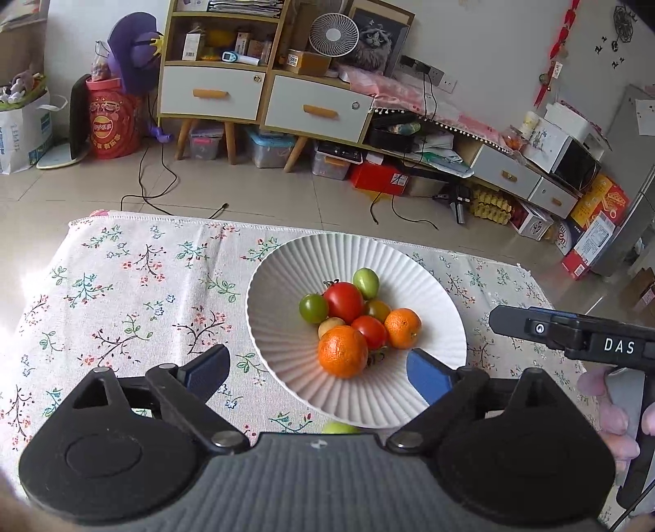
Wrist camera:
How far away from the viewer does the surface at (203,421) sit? About 6.4 centimetres.
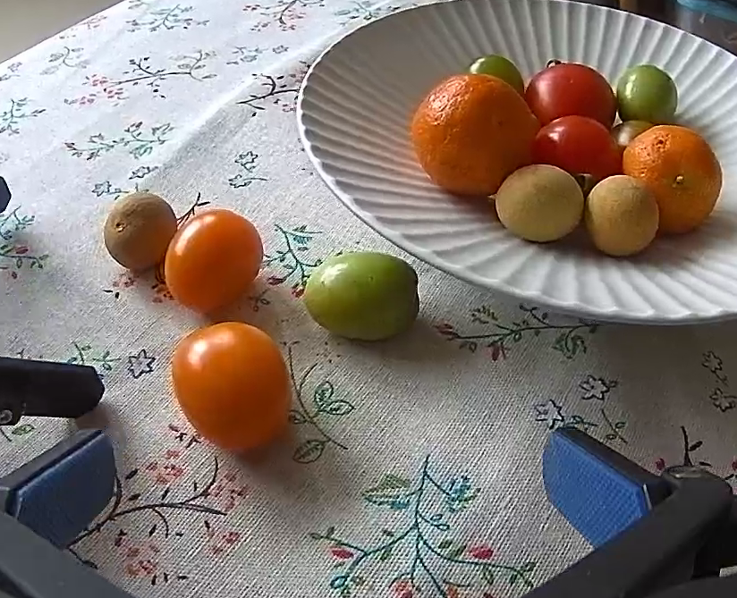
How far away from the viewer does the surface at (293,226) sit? About 24.3 centimetres.
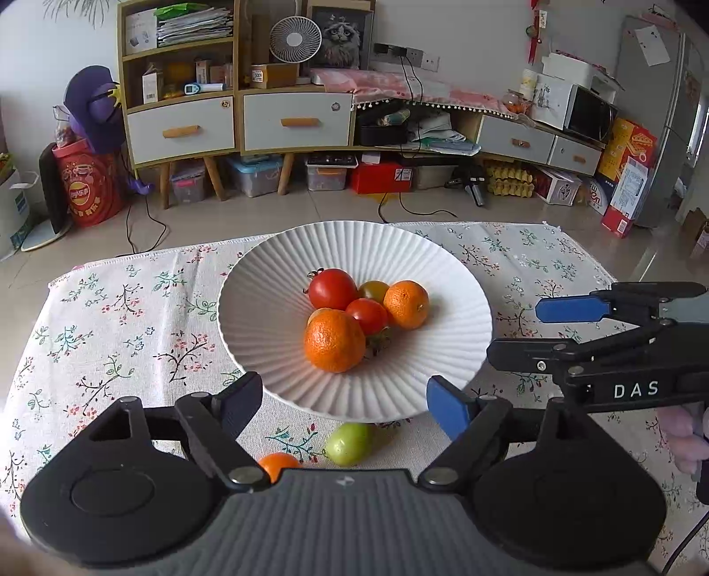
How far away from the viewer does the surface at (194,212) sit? About 102.4 centimetres.
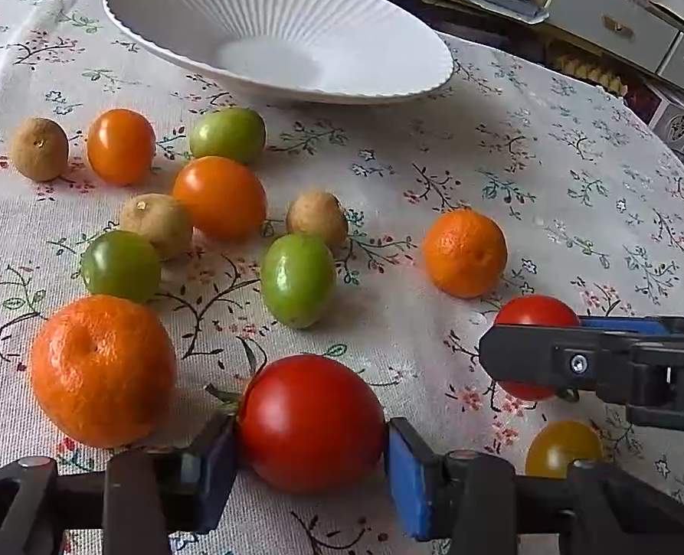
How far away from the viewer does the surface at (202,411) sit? About 16.7 centimetres.
